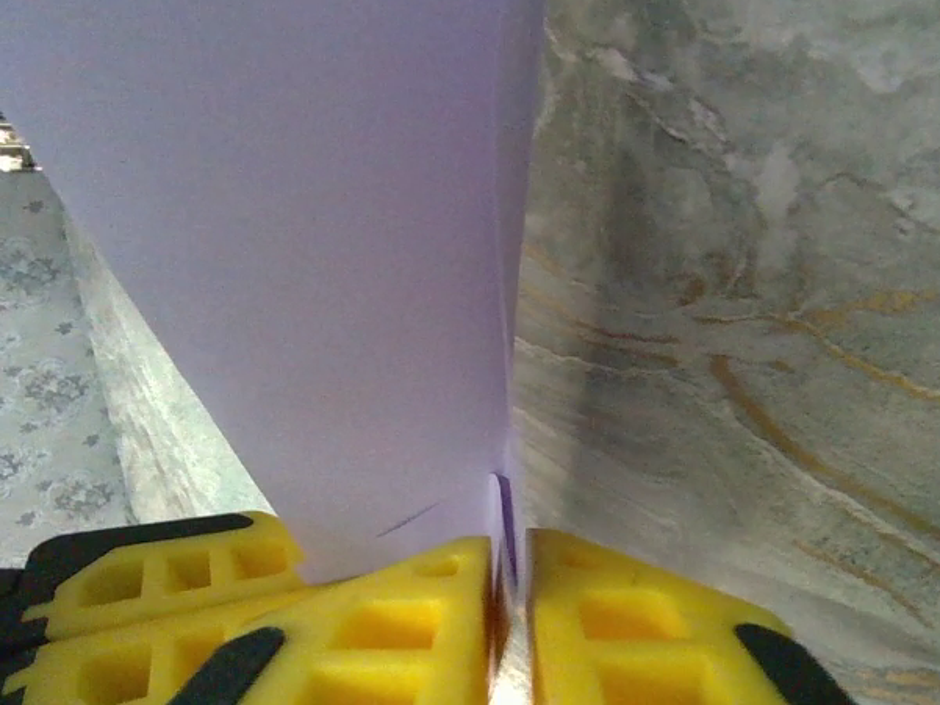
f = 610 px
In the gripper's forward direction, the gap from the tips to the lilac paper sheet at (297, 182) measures 2.1 cm.
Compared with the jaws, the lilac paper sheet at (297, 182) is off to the left.
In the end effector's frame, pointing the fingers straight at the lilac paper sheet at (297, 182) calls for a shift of 3.1 cm to the left and 5.3 cm up.
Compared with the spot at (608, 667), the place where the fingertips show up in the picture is higher.
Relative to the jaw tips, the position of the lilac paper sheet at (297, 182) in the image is higher.
